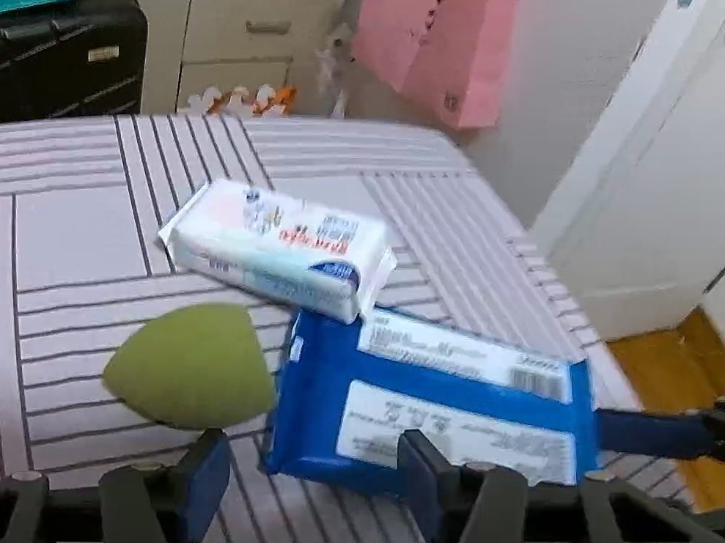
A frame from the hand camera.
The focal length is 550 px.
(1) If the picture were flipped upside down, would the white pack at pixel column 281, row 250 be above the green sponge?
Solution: no
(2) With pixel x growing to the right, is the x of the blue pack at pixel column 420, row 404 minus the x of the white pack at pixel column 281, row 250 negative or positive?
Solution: positive
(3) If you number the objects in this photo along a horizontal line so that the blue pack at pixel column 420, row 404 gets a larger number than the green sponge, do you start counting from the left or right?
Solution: left
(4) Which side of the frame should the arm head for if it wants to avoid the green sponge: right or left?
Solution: right
